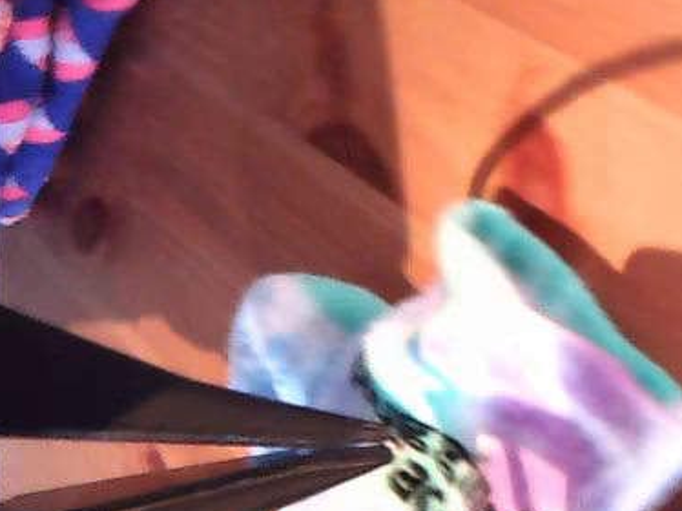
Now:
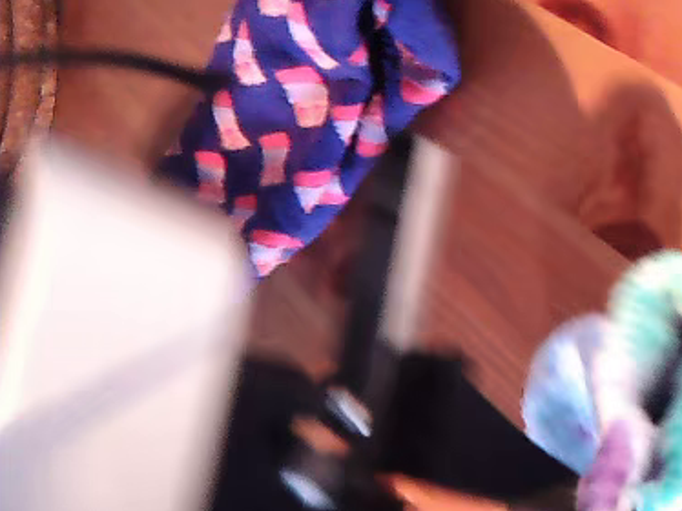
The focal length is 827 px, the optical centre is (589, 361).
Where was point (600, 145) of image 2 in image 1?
[297, 34]
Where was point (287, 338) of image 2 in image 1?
[40, 303]
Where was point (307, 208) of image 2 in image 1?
[9, 148]
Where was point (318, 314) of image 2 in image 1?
[62, 271]
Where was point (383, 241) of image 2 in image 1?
moved
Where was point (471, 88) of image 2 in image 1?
out of view
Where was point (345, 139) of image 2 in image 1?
[37, 62]
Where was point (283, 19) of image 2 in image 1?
out of view
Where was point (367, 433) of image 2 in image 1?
out of view
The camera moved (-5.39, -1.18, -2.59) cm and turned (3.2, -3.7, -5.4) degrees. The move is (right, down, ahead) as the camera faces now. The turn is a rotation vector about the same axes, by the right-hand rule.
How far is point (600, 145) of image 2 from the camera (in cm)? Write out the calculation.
In image 1: (297, 34)
Lens distortion: small
Without the rotation = (297, 34) rotated by (-3.2, 3.7, 5.4) degrees = (389, 70)
Disparity in x = 389 - 600 = -211 px
Pixels from centre = 389 - 589 = -200 px
Depth = (focal length * move right - pixels from centre * move ahead) / disparity = (827 * (-5.39) - (-200) * (-2.59)) / (-211) = (-4457.53 - 518) / (-211) = -4975.53 / (-211) = 23.6 cm
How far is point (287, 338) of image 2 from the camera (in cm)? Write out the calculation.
In image 1: (40, 303)
Lens distortion: small
Without the rotation = (40, 303) rotated by (-3.2, 3.7, 5.4) degrees = (121, 304)
Disparity in x = 121 - 287 = -166 px
Pixels from centre = 121 - 589 = -468 px
Depth = (focal length * move right - pixels from centre * move ahead) / disparity = (827 * (-5.39) - (-468) * (-2.59)) / (-166) = (-4457.53 - 1212.12) / (-166) = -5669.65 / (-166) = 34.2 cm
